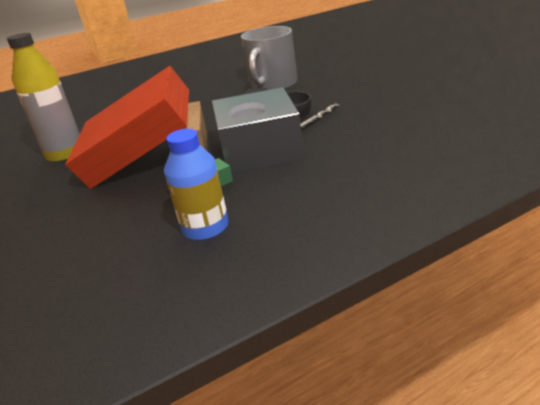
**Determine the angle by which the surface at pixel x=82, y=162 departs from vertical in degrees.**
0

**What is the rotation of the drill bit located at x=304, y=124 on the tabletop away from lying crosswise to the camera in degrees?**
47

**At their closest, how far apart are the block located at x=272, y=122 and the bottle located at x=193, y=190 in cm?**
8.3

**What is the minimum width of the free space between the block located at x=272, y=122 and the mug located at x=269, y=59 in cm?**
14.1

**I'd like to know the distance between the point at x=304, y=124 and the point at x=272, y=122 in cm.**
11.4

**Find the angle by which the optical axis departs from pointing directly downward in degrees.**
57

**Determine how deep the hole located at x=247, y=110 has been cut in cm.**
0.8

